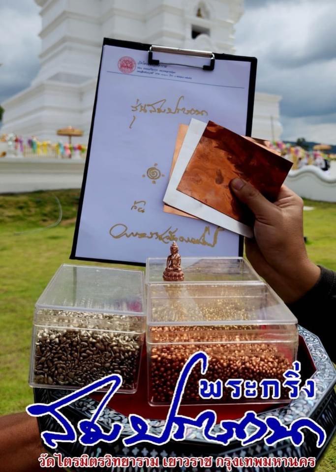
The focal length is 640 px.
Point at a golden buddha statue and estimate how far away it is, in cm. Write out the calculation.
Pixel: (173, 265)
Endpoints: (173, 280), (174, 241)
Size in pixels = sqrt((174 - 173)**2 + (280 - 241)**2) = 39 px
True size ~ 4.7 cm
Depth = focal length * true size / size in pixels = 640 * 4.7 / 39 = 77.1 cm
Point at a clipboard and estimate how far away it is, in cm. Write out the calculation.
Pixel: (102, 158)
Endpoints: (117, 262), (184, 50)
Size in pixels = sqrt((184 - 117)**2 + (262 - 50)**2) = 222 px
True size ~ 28.8 cm
Depth = focal length * true size / size in pixels = 640 * 28.8 / 222 = 83.0 cm
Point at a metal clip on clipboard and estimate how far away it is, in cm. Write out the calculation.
Pixel: (182, 53)
Endpoints: (148, 53), (214, 60)
Size in pixels = sqrt((214 - 148)**2 + (60 - 53)**2) = 66 px
True size ~ 8.6 cm
Depth = focal length * true size / size in pixels = 640 * 8.6 / 66 = 83.4 cm
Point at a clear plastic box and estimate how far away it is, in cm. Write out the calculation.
Pixel: (215, 327)
Endpoints: (147, 319), (296, 337)
Size in pixels = sqrt((296 - 147)**2 + (337 - 319)**2) = 150 px
True size ~ 15.3 cm
Depth = focal length * true size / size in pixels = 640 * 15.3 / 150 = 65.3 cm
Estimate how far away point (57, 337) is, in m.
0.661
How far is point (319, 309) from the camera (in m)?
0.775
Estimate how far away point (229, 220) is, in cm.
81.5
